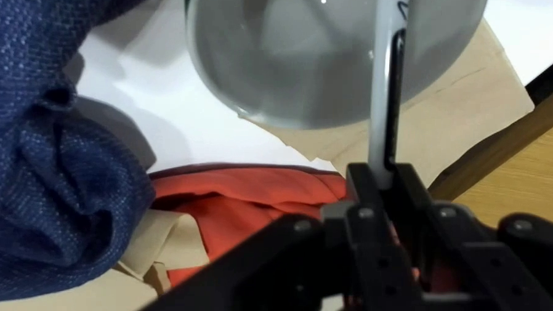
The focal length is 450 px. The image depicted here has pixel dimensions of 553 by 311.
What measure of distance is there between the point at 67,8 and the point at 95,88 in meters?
0.120

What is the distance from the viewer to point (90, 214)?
32.2 centimetres

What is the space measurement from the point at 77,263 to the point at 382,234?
0.926 feet

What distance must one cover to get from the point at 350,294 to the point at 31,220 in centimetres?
26.3

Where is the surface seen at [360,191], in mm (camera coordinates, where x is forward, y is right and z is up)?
(144, 27, -12)

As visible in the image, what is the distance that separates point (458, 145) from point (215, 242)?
0.244 m

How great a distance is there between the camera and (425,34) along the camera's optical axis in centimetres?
20.3

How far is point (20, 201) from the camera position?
0.301 m

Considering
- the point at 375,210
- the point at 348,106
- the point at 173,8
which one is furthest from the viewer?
the point at 173,8

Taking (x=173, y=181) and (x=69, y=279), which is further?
(x=173, y=181)

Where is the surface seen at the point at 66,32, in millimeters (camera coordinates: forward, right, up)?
(207, -94, 56)

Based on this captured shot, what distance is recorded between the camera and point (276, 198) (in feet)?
1.316

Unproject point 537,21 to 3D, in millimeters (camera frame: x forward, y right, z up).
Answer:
(316, 188, 97)

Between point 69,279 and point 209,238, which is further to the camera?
point 209,238

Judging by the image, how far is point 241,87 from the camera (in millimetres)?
213

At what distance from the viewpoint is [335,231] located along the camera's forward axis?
127 millimetres

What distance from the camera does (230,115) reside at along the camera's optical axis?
0.354m

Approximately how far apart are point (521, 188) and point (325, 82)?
423mm

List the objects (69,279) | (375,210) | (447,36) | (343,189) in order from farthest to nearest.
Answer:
(343,189) > (69,279) > (447,36) > (375,210)

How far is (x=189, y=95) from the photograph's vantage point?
1.083 ft

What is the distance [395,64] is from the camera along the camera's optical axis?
5.72 inches

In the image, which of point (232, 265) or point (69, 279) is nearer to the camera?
point (232, 265)

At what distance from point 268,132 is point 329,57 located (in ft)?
0.439
